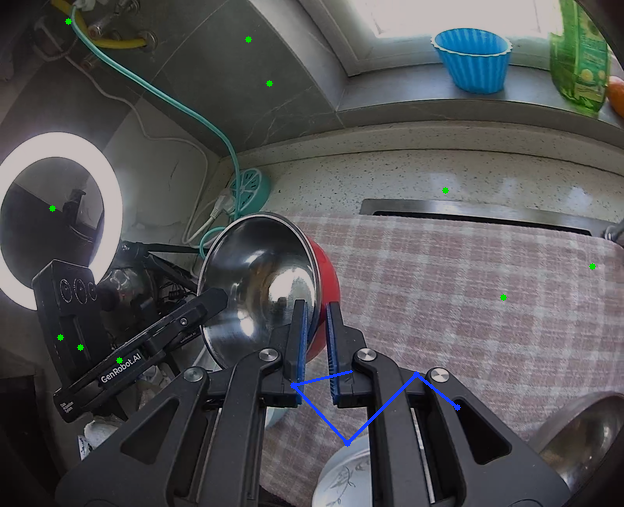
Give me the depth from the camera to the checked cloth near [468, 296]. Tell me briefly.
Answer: Close to 203 millimeters.
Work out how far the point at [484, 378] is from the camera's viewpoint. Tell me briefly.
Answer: The point at [484, 378] sits about 161 millimeters away.
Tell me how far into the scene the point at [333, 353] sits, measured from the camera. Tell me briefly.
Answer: Roughly 85 millimeters.
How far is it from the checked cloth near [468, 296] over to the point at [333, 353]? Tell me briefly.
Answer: They're about 190 millimeters apart.
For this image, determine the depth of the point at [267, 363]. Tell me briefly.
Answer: It's 75 millimeters away.
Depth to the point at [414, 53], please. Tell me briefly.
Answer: 267 millimeters, roughly.
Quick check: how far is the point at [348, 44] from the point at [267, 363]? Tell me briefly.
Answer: That's roughly 444 millimeters.
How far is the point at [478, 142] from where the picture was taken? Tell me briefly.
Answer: Roughly 260 millimeters from the viewpoint.
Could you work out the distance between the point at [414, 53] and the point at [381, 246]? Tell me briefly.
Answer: About 323 millimeters, straight-line.
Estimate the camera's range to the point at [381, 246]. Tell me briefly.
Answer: Maybe 276 millimeters.
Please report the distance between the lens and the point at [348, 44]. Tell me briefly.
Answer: 293 millimeters from the camera.
